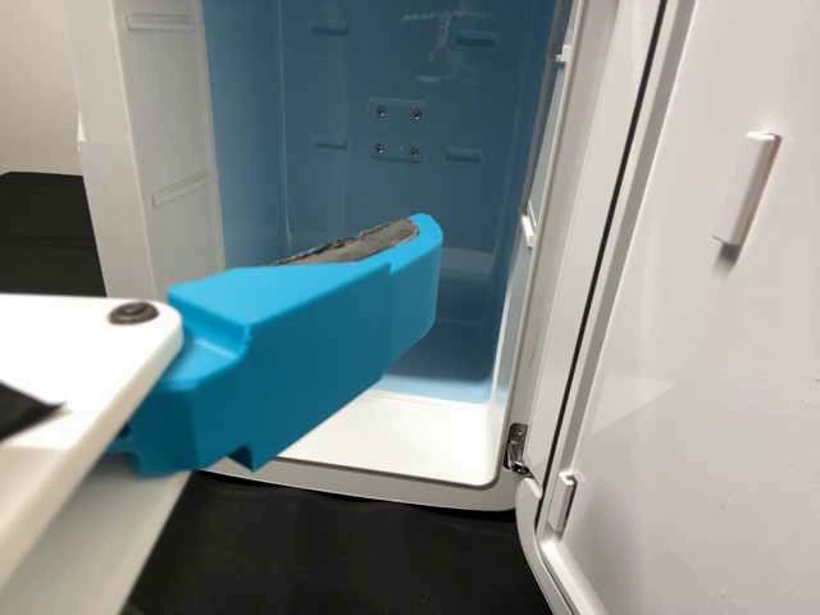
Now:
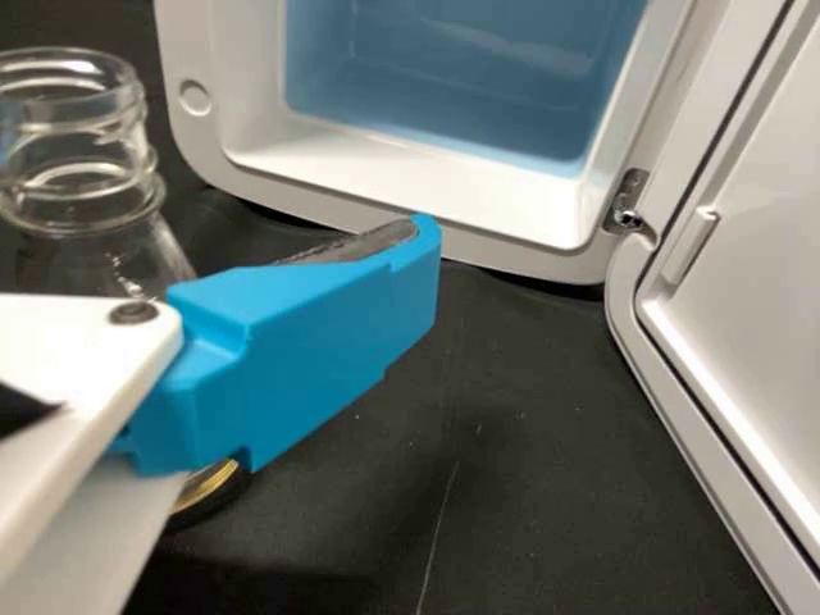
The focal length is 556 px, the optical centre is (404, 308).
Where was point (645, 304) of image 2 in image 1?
[543, 543]
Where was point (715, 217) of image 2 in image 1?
[573, 481]
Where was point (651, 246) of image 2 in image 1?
[538, 493]
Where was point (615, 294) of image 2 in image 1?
[523, 525]
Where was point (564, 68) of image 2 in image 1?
[467, 292]
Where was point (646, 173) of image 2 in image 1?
[525, 426]
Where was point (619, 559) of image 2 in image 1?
out of view
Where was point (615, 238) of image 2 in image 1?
[516, 475]
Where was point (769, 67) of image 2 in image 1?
[579, 379]
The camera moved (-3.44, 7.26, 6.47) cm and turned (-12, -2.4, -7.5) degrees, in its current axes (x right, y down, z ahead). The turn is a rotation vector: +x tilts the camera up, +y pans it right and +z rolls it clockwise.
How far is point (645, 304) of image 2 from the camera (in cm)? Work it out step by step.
Match in image 1: (543, 543)
Lens distortion: small
With the camera's turn undone = (543, 543) rotated by (12, 2.4, 7.5) degrees = (535, 433)
Disparity in y = 433 - 304 = 129 px
Pixels from centre = 433 - 308 = 125 px
Depth = (focal length × move down - pixels from centre × move ahead) / disparity = (556 × 7.26 - 125 × 6.47) / 129 = (4036.56 - 808.75) / 129 = 3227.81 / 129 = 25.0 cm
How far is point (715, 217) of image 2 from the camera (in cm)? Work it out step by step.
Match in image 1: (573, 481)
Lens distortion: small
With the camera's turn undone = (573, 481) rotated by (12, 2.4, 7.5) degrees = (575, 382)
Disparity in y = 382 - 217 = 165 px
Pixels from centre = 382 - 308 = 74 px
Depth = (focal length × move down - pixels from centre × move ahead) / disparity = (556 × 7.26 - 74 × 6.47) / 165 = (4036.56 - 478.78) / 165 = 3557.78 / 165 = 21.6 cm
